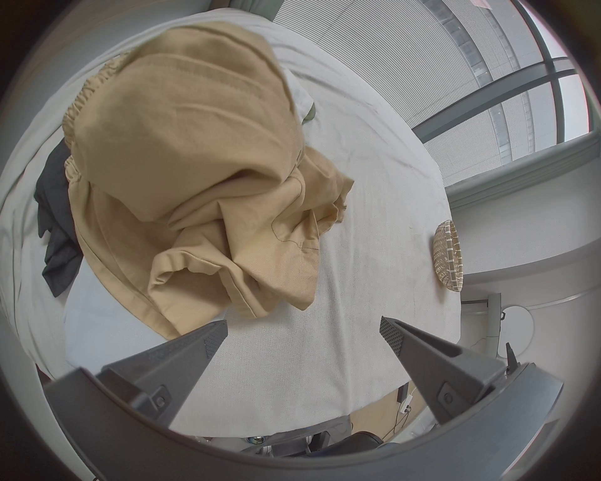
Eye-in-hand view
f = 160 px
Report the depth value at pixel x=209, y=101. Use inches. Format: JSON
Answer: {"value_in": 2.0}
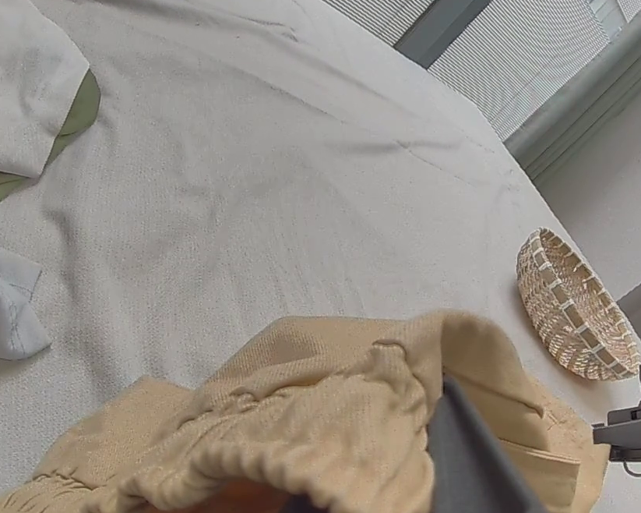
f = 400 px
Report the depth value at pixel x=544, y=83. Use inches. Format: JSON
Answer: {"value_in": 59.8}
